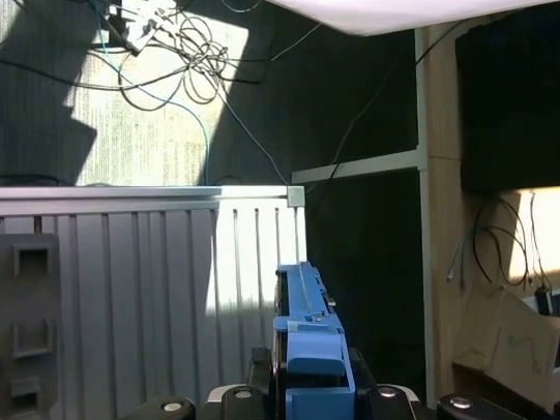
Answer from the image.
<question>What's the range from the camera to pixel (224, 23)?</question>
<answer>162 cm</answer>
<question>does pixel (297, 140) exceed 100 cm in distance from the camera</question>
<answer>yes</answer>
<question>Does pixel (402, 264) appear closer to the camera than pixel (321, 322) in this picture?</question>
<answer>no</answer>
